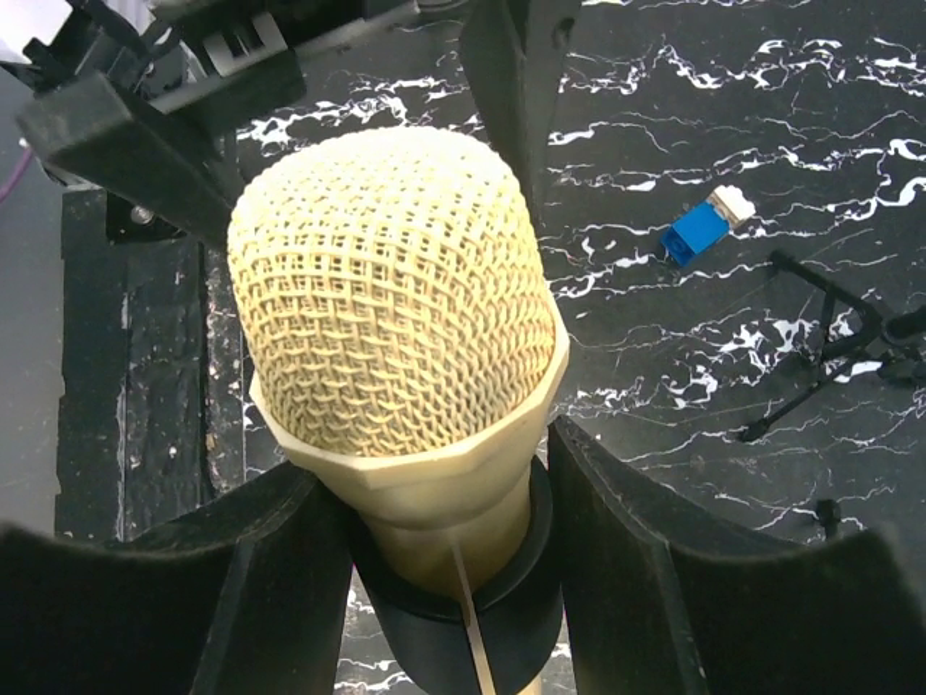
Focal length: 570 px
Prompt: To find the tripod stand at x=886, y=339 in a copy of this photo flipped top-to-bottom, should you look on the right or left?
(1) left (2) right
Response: (2)

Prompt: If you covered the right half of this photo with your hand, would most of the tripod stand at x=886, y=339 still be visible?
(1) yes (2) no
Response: (2)

